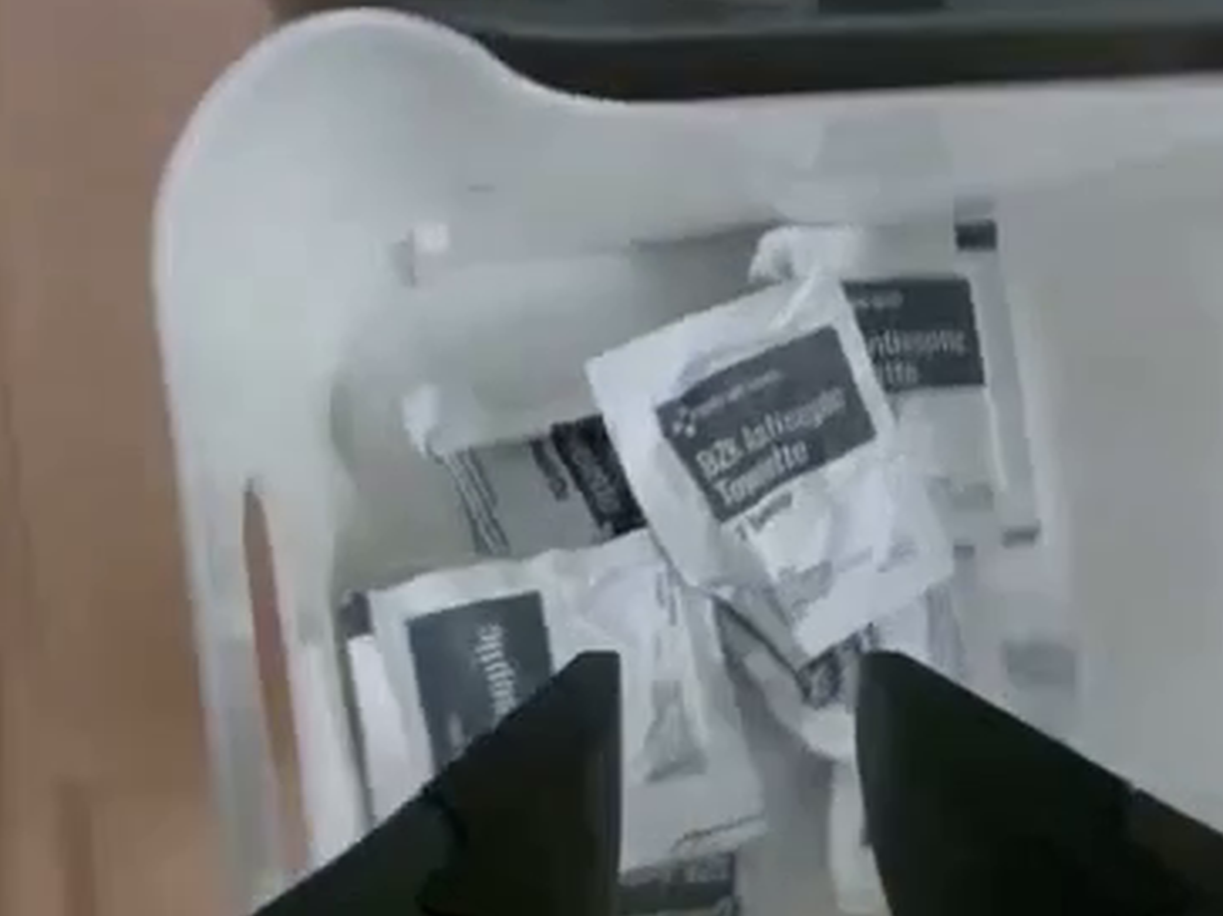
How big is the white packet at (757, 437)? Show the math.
Real size ≈ 5.5 cm
Edges: (704, 310), (843, 639)
Size in pixels = sqrt((843 - 704)^2 + (639 - 310)^2) = 357 px
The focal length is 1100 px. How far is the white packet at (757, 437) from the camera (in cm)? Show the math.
Distance = focal length * real size / size in pixels = 1100 * 5.5 / 357 = 16.9 cm
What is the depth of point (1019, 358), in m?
0.19
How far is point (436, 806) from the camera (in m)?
0.07
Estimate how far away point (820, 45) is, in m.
0.12
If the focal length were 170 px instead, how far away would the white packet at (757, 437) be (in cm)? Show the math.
Distance = focal length * real size / size in pixels = 170 * 5.5 / 357 = 2.6 cm
